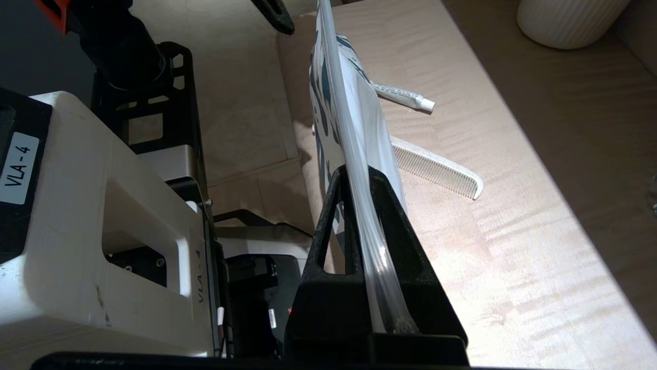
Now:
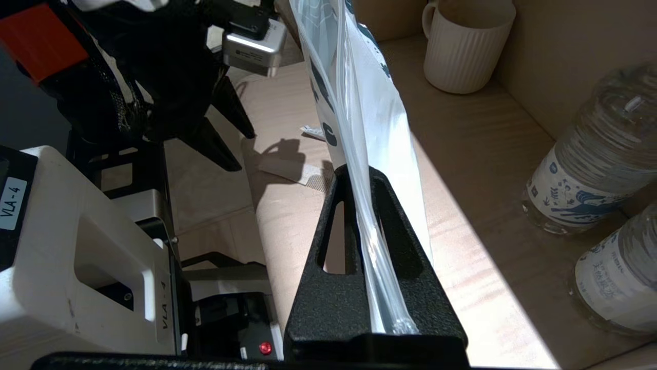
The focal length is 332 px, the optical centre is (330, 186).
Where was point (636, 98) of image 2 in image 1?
out of view
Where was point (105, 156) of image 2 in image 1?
[133, 105]
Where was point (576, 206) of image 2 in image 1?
out of view
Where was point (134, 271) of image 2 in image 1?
[167, 239]
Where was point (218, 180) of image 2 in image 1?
[247, 133]
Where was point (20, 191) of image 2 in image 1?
[31, 152]
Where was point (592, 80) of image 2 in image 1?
out of view
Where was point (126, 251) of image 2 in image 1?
[159, 219]
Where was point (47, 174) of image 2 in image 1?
[65, 129]
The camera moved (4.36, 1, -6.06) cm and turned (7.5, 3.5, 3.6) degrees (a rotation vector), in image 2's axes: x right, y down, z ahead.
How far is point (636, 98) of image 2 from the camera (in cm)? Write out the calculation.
Match in image 1: out of view, so can't triangulate
Estimated depth ≈ 21.8 cm
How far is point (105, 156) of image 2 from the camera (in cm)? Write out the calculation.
Match in image 1: (133, 105)
Lens distortion: small
Without the rotation = (133, 105) rotated by (-7.5, -3.5, -3.6) degrees = (106, 161)
Disparity in y = 161 − 156 = 5 px, too small to triangulate
Estimated depth ≈ 54.3 cm
